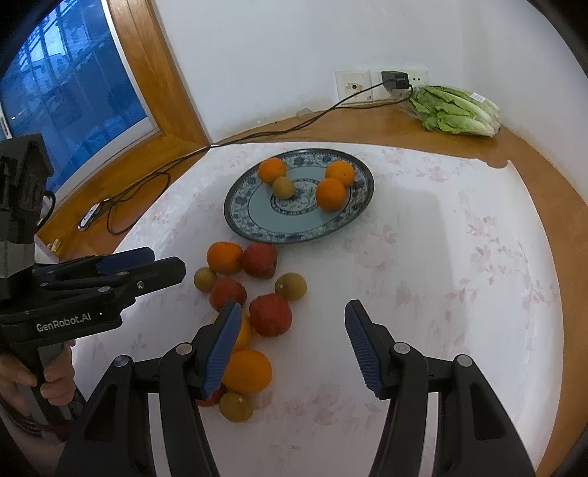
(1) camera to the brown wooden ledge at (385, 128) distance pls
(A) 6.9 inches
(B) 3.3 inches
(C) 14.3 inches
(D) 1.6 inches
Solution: C
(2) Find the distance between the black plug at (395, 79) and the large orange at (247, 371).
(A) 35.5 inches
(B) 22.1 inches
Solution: B
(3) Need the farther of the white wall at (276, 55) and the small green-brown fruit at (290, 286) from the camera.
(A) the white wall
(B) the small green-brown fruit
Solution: A
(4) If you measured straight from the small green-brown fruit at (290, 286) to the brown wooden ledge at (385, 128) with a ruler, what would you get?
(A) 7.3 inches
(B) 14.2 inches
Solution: B
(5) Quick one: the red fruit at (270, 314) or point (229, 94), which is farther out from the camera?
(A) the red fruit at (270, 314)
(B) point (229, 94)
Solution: B
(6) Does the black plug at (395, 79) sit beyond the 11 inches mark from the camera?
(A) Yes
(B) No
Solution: A
